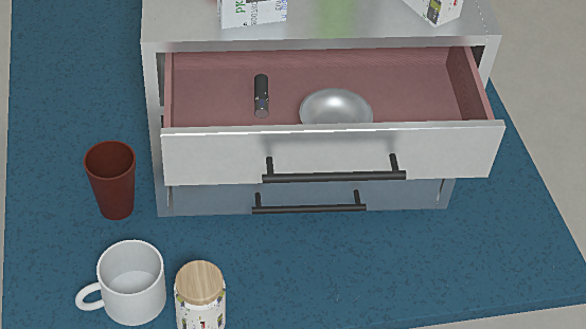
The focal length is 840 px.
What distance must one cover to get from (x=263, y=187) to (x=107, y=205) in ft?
0.760

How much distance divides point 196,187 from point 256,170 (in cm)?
23.4

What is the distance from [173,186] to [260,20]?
30.0 cm

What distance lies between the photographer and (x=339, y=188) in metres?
1.238

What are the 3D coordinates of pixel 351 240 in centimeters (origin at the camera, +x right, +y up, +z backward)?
(8.6, -11.3, -126.7)

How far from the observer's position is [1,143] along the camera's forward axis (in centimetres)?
218.9

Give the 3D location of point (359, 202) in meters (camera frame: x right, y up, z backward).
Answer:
(0.096, -0.055, -1.228)

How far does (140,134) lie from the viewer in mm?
1377

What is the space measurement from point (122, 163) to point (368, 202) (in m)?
0.372

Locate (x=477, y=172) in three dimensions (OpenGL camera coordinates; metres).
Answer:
(0.222, -0.010, -1.035)

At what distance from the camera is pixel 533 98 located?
241.3cm

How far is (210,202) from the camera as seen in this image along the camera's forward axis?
48.70 inches

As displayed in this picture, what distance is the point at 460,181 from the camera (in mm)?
1354

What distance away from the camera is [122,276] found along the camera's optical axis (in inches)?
47.07

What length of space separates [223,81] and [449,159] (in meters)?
0.318

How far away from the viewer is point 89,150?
3.943 ft

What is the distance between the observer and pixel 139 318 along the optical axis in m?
1.141
